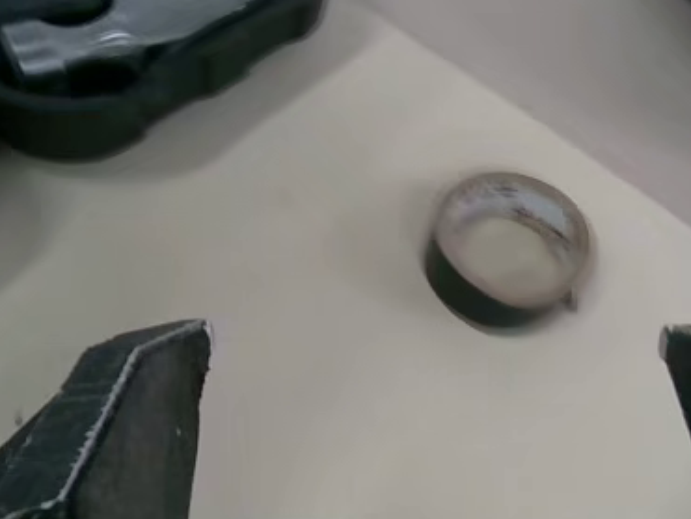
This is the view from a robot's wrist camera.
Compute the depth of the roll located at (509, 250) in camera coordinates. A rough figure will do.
225 millimetres.
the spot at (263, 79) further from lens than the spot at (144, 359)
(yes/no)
Yes.
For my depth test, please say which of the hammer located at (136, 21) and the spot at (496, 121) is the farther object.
The spot at (496, 121).
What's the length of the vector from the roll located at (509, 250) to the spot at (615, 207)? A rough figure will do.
62 millimetres.
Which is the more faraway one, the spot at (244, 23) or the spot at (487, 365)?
The spot at (244, 23).
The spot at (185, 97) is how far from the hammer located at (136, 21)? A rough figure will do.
27 millimetres.
